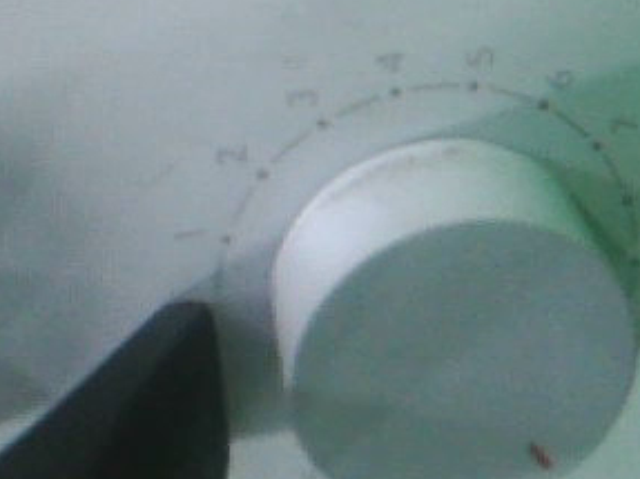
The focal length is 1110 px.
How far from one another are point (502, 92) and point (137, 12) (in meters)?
0.038

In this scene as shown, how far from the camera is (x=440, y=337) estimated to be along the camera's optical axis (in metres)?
0.111

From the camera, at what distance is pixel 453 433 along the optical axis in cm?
11.6

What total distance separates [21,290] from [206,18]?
0.112 ft

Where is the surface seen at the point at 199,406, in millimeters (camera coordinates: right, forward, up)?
(-12, 122, -17)

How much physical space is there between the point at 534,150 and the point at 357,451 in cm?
3.6

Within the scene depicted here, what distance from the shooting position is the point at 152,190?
0.116 m

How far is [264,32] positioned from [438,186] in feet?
0.076

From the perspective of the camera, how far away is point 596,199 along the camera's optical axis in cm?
12.2

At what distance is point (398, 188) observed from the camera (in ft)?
0.361

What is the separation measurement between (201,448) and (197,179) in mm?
28

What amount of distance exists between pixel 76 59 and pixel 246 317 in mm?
33

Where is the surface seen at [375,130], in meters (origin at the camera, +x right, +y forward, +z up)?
(0.006, 0.116, 0.011)

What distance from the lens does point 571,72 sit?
115mm

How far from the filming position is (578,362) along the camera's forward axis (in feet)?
0.373

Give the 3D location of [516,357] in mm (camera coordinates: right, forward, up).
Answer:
(20, 112, -12)

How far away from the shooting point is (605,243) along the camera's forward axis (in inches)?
4.91

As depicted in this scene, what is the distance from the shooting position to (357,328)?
110 millimetres
